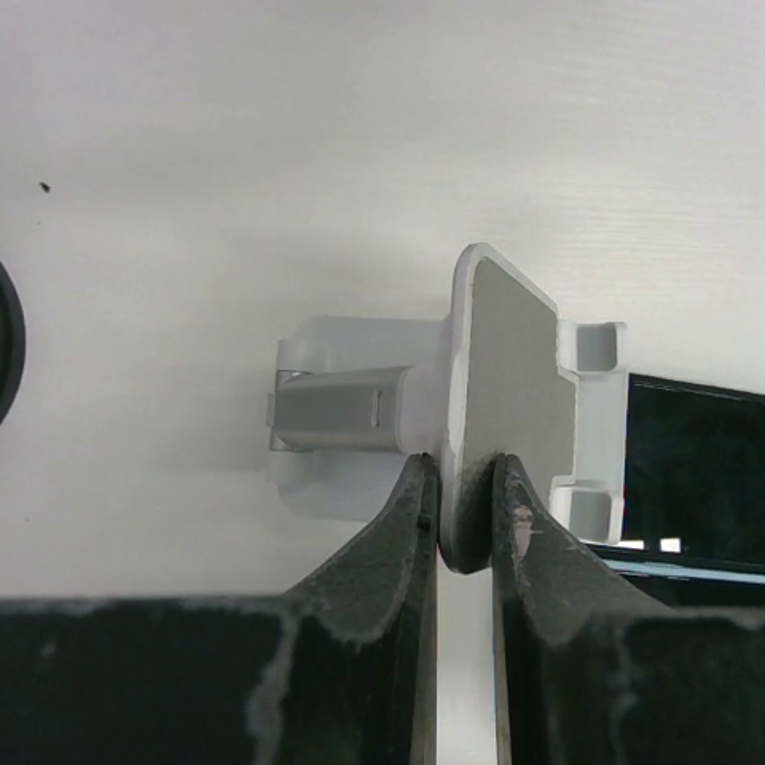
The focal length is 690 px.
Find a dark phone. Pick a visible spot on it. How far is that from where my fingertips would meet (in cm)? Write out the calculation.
Where the fingertips would meet: pixel (468, 470), depth ~ 14.9 cm
Dark phone: pixel (732, 450), depth ~ 29.2 cm
Ahead = object depth - fingertip depth = 29.2 - 14.9 = 14.3 cm
Right of the fingertips ~ 11.0 cm
Down from the fingertips ~ 0.9 cm
Straight-line distance = sqrt(ahead**2 + right**2 + down**2) = sqrt(14.3**2 + 11.0**2 + 0.9**2) = 18.1 cm
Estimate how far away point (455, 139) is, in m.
0.285
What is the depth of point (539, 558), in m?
0.089
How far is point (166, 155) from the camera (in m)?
0.264
